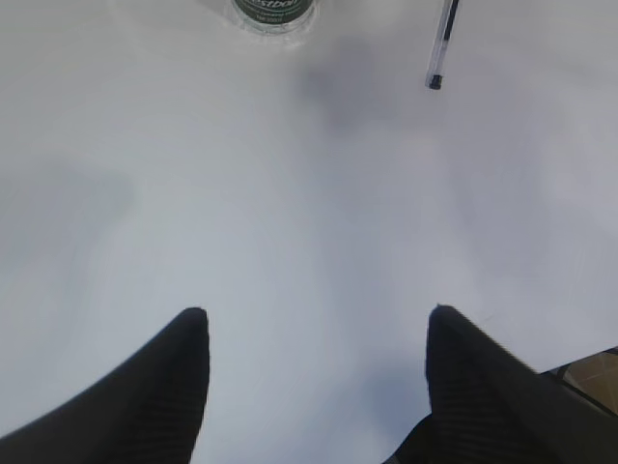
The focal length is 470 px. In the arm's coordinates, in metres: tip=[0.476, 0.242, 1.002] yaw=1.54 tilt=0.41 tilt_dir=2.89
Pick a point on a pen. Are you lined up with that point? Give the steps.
Pen: pixel (435, 76)
Spot straight below the gripper: (283, 269)
Gap right in the picture ~ 0.111 m
Gap up in the picture ~ 0.144 m
Picture right, in the arm's axes = (cos(yaw), sin(yaw)) = (cos(1.54), sin(1.54)) = (0.031, 1.000)
Picture up, in the arm's axes = (-sin(yaw), cos(yaw)) = (-1.000, 0.031)
Move = gap right * picture right + gap up * picture up = 0.111 * (0.031, 1.000) + 0.144 * (-1.000, 0.031) = (-0.141, 0.115) m
Goal = tip + move = (0.476, 0.242) + (-0.141, 0.115) = (0.335, 0.357) m
Length of the move = sqrt((-0.141)**2 + 0.115**2) = 0.182 m
Lined up (within 0.02 m)? 0.182 >= 0.02, so no
